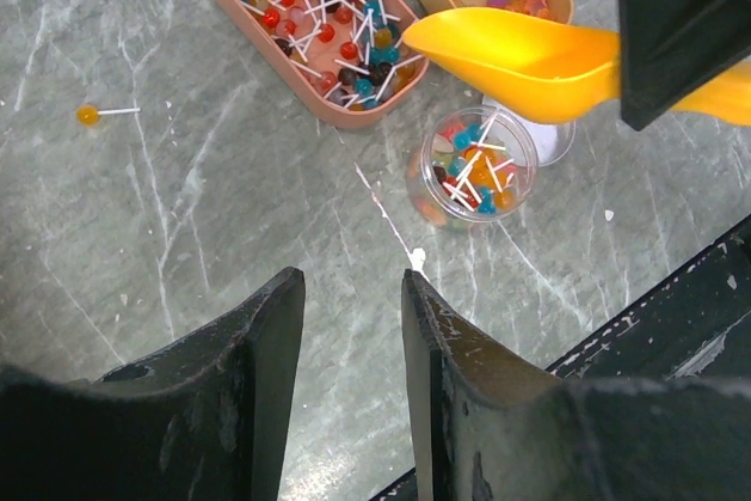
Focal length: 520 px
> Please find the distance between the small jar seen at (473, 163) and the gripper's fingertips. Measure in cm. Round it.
About 24cm
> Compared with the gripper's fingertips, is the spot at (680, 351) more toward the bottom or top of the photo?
Bottom
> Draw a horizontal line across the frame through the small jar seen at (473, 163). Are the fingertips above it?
No
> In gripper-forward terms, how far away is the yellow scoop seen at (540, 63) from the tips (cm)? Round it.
About 17cm
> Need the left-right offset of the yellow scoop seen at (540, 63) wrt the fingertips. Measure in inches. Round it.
Right 4in
